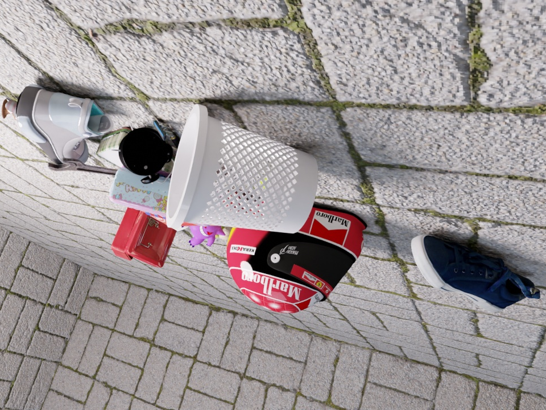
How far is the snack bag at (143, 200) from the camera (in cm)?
136.8
